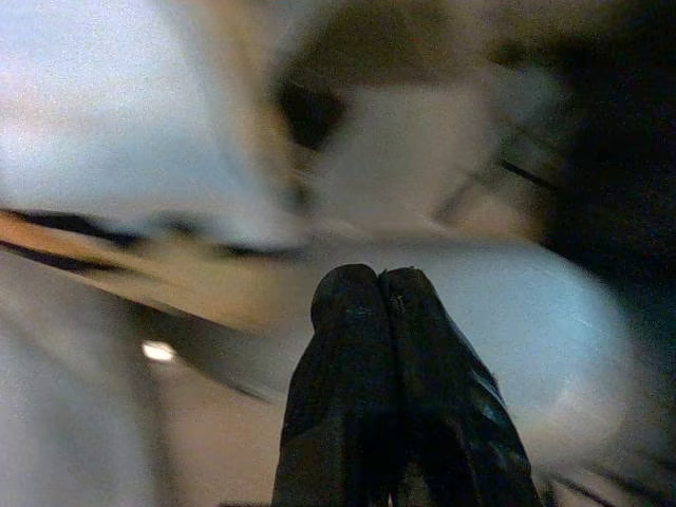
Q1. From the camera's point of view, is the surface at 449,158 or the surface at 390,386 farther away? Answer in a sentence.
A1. The surface at 449,158 is the farther one.

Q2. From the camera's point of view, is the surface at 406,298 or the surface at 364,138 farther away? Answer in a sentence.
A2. The surface at 364,138 is the farther one.

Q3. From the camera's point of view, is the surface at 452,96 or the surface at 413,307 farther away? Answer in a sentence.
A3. The surface at 452,96 is the farther one.

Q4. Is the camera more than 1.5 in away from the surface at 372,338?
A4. yes

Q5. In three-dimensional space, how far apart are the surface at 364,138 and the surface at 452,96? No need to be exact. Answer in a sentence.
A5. They're about 8 in apart.

